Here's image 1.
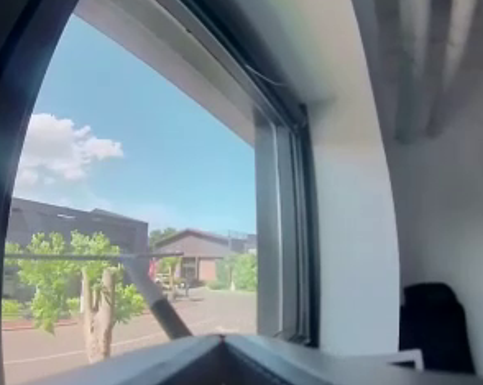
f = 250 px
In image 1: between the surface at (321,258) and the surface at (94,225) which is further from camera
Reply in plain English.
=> I'd go with the surface at (321,258).
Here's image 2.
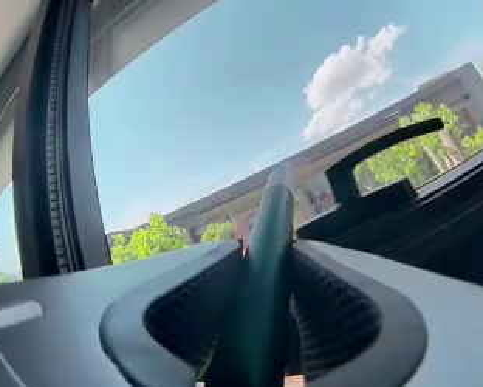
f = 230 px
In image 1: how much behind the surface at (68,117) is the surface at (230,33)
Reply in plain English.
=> Approximately 15.6cm.
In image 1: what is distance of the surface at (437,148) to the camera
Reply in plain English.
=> Around 148.6cm.
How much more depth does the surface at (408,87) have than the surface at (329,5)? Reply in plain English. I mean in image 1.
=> It's 53.0cm farther away.
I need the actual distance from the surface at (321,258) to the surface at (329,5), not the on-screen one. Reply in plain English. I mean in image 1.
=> The distance is about 72.9cm.
